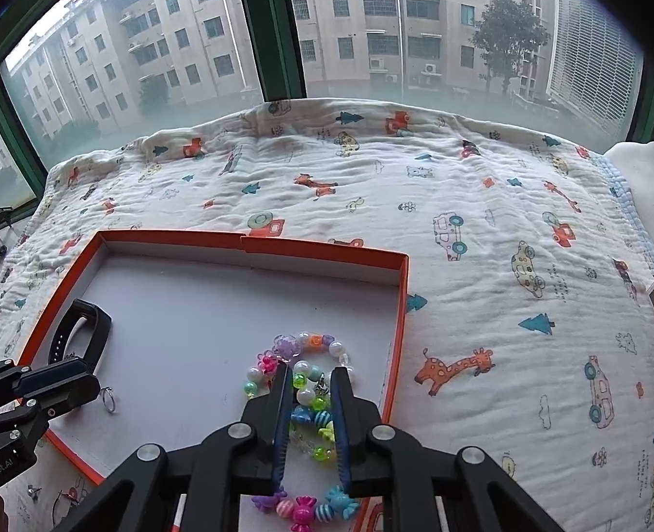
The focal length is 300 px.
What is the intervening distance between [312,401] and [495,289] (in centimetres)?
14.9

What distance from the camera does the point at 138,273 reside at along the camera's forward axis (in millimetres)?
235

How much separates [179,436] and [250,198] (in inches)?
8.71

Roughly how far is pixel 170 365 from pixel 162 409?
32 millimetres

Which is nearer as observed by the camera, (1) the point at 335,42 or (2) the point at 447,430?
(2) the point at 447,430

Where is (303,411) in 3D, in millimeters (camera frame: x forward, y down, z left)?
(140, 74, 12)

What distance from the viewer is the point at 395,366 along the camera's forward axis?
138 millimetres

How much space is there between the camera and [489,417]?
0.443 feet

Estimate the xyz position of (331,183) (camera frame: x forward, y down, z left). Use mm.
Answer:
(284, -80, -5)

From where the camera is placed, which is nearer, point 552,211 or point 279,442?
point 279,442

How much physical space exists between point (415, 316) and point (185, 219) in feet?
0.768

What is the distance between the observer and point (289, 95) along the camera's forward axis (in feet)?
1.107

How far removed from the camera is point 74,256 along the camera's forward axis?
26.9 cm

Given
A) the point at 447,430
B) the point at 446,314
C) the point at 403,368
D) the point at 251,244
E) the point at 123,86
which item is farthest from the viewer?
the point at 123,86

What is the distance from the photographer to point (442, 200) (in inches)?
10.04

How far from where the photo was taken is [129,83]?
1.086 feet

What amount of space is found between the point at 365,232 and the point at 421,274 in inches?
2.28

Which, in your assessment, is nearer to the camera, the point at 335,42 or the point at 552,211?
the point at 552,211

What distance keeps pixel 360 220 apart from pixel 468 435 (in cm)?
18.1

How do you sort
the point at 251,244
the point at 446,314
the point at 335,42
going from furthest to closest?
the point at 335,42 → the point at 251,244 → the point at 446,314

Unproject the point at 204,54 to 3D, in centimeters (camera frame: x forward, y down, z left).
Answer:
(31.3, -30.1, 16.3)

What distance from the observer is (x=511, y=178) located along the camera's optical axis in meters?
0.269

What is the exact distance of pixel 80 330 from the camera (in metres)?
0.198
